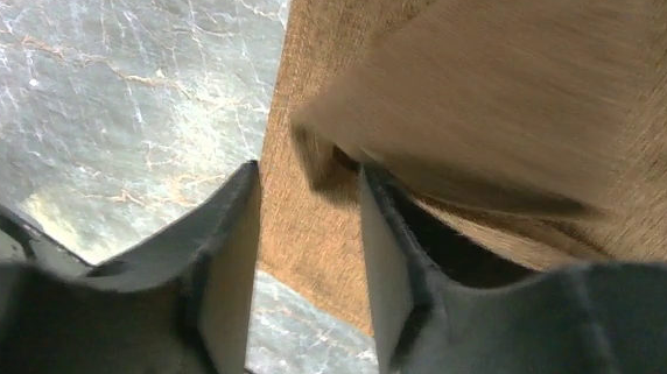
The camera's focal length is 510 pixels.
The left/right gap between the gripper fingers and the cloth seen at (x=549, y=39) measures 6.4cm to the right.
Looking down the gripper's axis, the fingertips are behind the cloth by 1.9cm.
